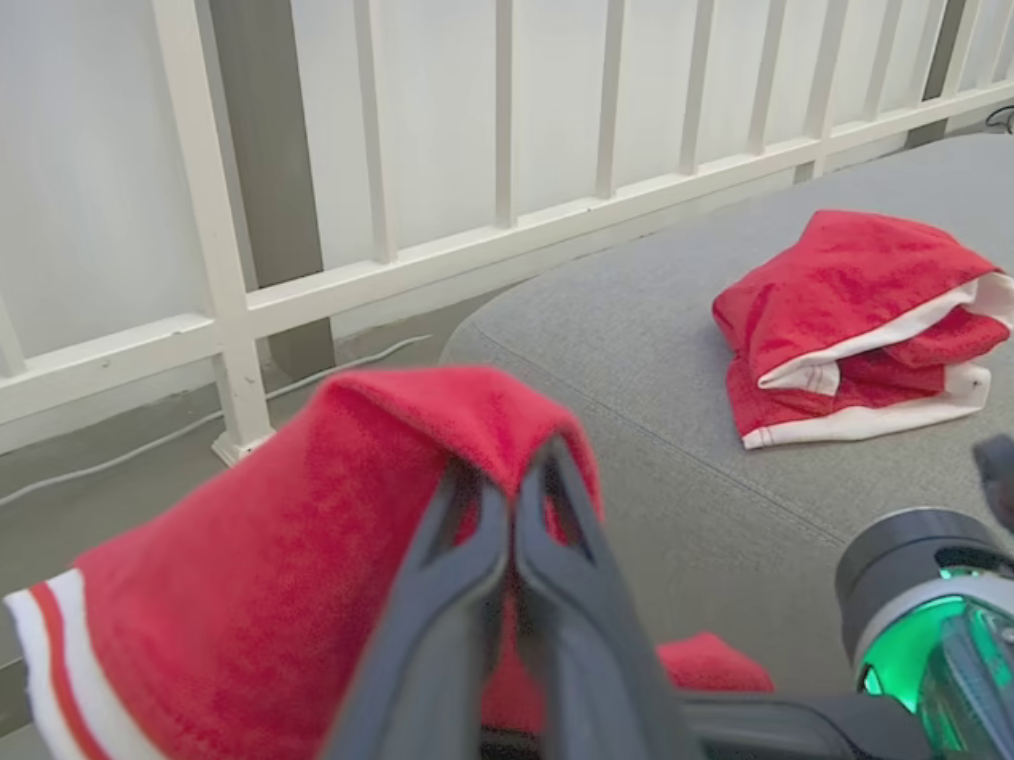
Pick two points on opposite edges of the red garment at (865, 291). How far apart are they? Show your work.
Actual size: about 14.4 cm
Opposite edges: (851, 213), (890, 432)
Size in the image = sqrt((890 - 851)^2 + (432 - 213)^2) = 222 px
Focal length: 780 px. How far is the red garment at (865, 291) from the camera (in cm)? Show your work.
Distance = focal length * actual size / size in the image = 780 * 14.4 / 222 = 50.6 cm
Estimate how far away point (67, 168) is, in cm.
87.6
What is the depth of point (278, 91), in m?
0.93
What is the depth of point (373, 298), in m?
0.91
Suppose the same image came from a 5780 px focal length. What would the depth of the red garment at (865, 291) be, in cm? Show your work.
Distance = focal length * actual size / size in the image = 5780 * 14.4 / 222 = 374.9 cm
